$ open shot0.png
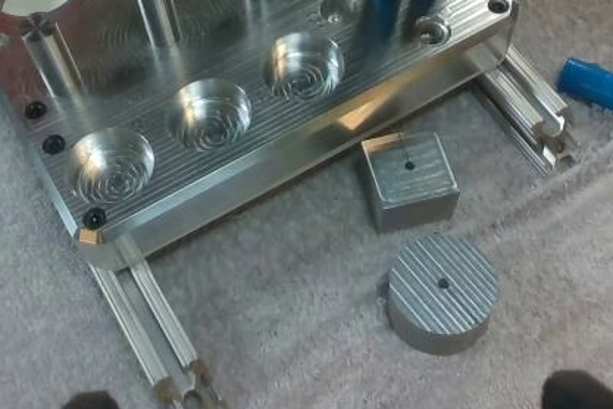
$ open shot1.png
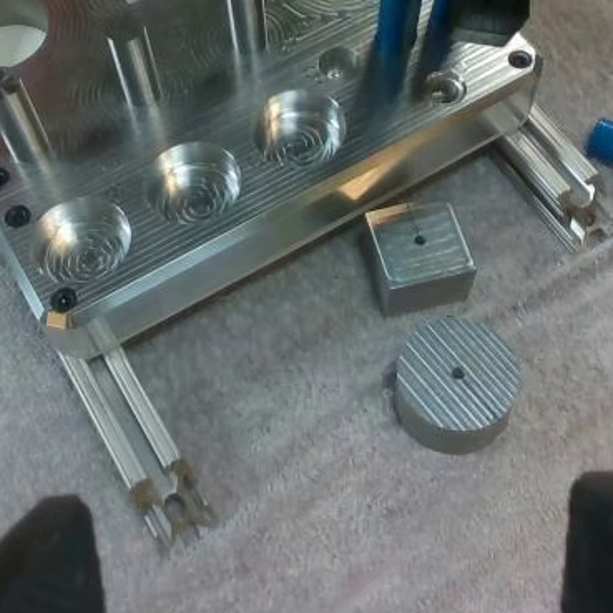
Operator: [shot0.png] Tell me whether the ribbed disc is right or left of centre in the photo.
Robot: Right.
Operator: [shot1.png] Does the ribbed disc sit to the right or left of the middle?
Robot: Right.
